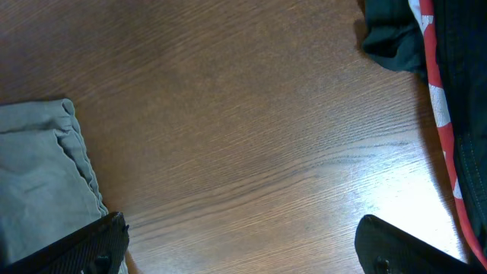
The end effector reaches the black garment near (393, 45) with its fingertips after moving 14cm to the right, 5cm up and 17cm forward.
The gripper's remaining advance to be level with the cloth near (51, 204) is 17cm.
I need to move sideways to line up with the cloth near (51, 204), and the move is 24cm to the left.
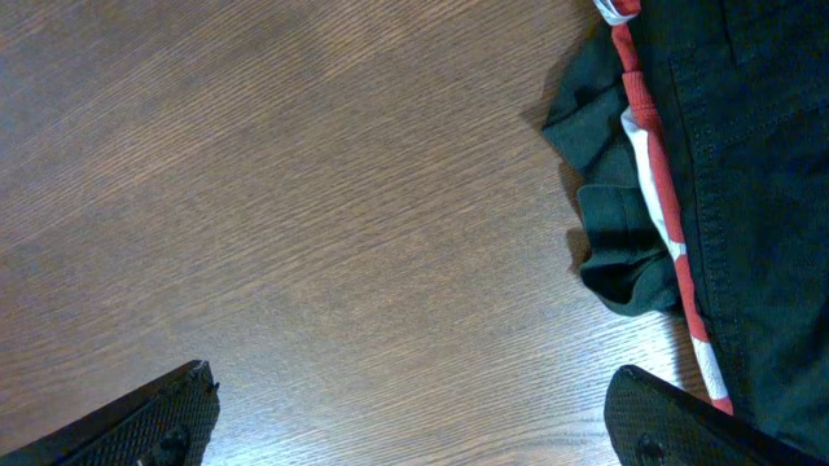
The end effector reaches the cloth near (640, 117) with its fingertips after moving 12cm to the right, 3cm up and 15cm forward.
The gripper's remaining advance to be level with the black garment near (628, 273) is 14cm.
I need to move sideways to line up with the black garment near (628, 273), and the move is 12cm to the right.
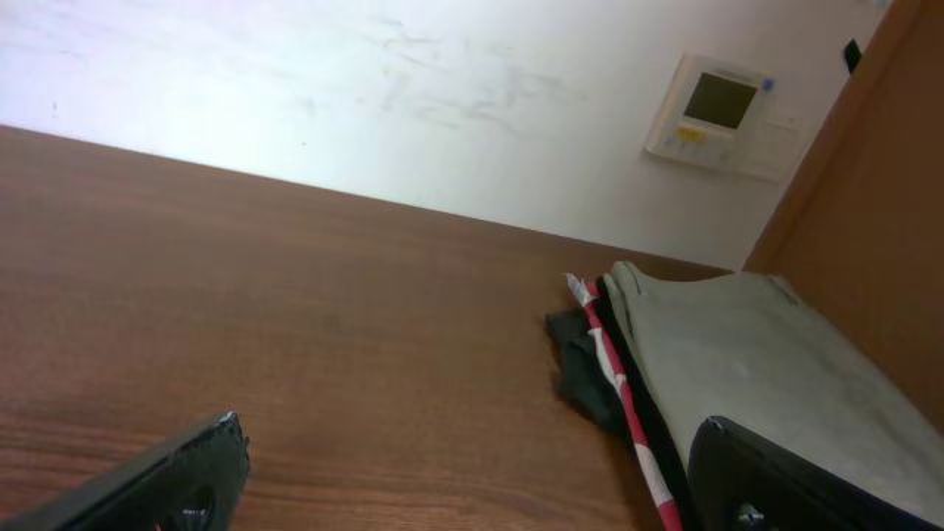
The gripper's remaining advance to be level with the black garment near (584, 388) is 23cm.
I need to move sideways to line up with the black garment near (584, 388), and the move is 9cm to the right.
